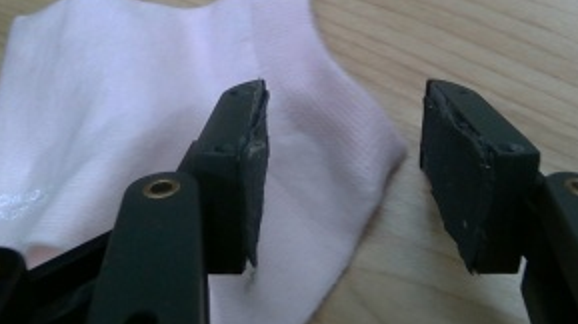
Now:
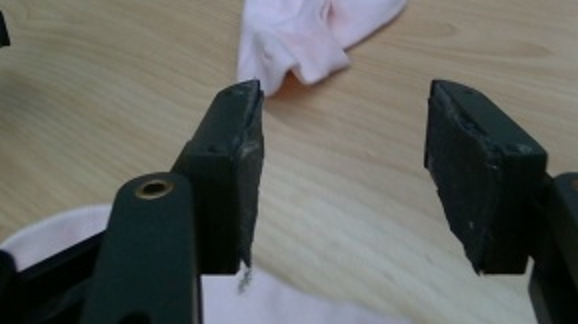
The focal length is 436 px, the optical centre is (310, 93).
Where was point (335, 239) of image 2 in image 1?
out of view
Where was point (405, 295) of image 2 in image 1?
[498, 36]
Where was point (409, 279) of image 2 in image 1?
[501, 19]
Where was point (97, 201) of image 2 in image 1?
out of view
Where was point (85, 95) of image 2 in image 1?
out of view
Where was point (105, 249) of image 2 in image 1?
on the gripper
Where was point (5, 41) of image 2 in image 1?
out of view
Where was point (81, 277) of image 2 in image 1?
on the gripper
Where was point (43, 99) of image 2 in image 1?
out of view
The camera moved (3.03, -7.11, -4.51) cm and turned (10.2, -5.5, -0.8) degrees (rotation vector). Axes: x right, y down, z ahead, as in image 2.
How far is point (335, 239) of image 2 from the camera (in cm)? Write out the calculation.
Match in image 1: out of view, so can't triangulate
Depth ≈ 18.6 cm
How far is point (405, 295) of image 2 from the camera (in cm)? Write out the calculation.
Match in image 1: (498, 36)
Lens distortion: small
With the camera's turn undone = (498, 36) rotated by (-10.2, 5.5, 0.8) degrees = (549, 116)
Parallax in y = 116 - 295 = -179 px
Pixels from centre = 116 - 93 = 23 px
Depth = (focal length * move down - pixels from centre * move ahead) / parallax = (436 * (-7.11) - 23 * (-4.51)) / (-179) = (-3099.96 - (-103.73)) / (-179) = -2996.23 / (-179) = 16.7 cm
